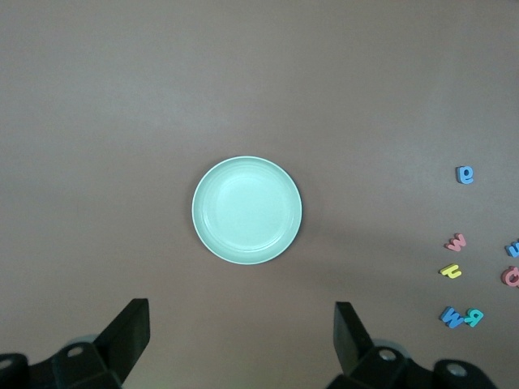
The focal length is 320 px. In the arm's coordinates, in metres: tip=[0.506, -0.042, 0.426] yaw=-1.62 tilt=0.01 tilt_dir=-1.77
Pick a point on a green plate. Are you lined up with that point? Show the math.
Green plate: at (247, 209)
Where the gripper would land: (255, 211)
Error right in the image ~ -0.014 m
Error up in the image ~ 0.003 m
Image right, in the arm's axes = (cos(yaw), sin(yaw)) = (cos(-1.62), sin(-1.62)) = (-0.049, -0.999)
Image up, in the arm's axes = (-sin(yaw), cos(yaw)) = (0.999, -0.049)
Move = error right * image right + error up * image up = -0.014 * (-0.049, -0.999) + 0.003 * (0.999, -0.049) = (0.004, 0.014) m
New position = tip + move = (0.506, -0.042) + (0.004, 0.014) = (0.510, -0.028) m
Distance to move = sqrt(0.004**2 + 0.014**2) = 0.015 m
Lined up (within 0.02 m)? 0.015 < 0.02, so yes
